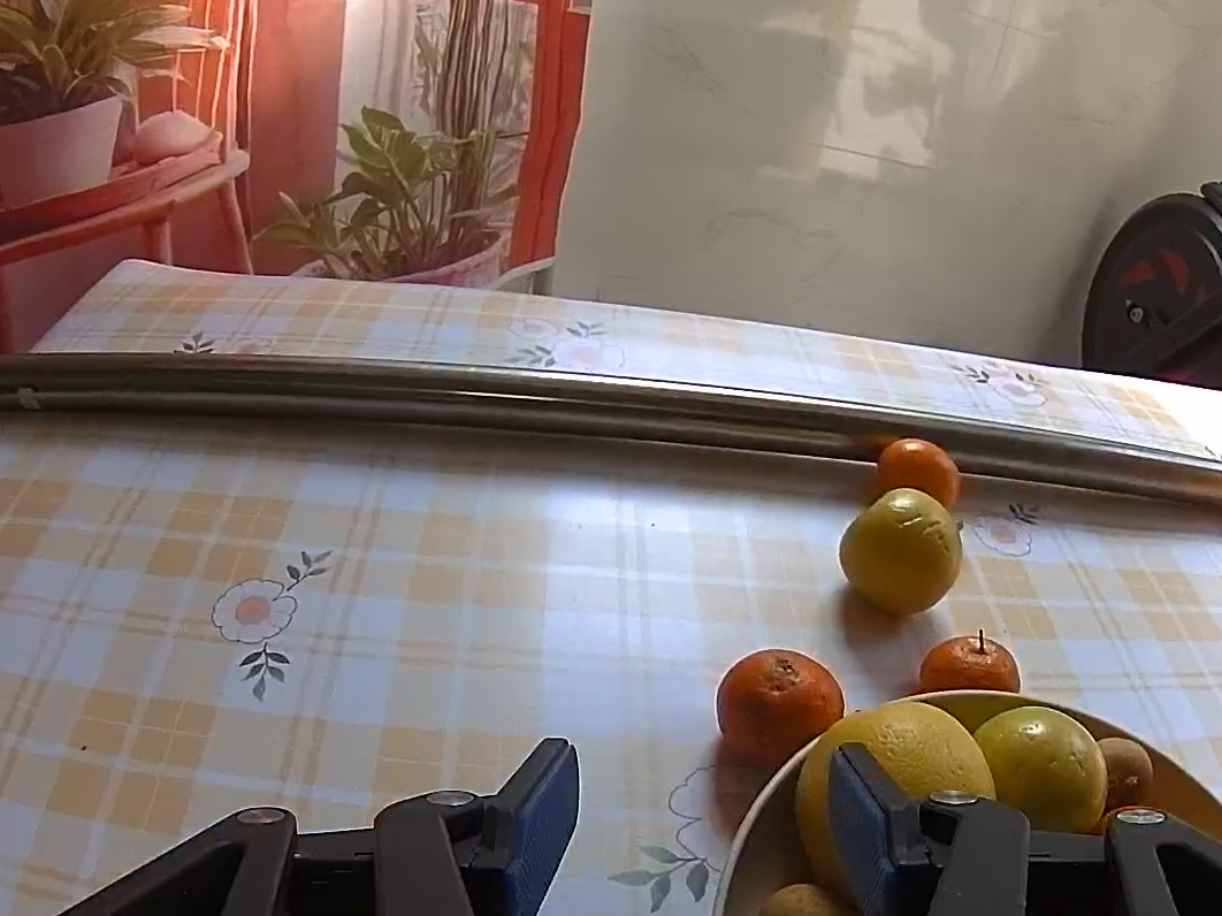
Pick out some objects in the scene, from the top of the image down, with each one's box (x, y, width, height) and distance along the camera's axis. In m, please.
- green potted plant: [258, 107, 232, 178], 0.937 m
- brown kiwi: [1098, 736, 55, 76], 0.248 m

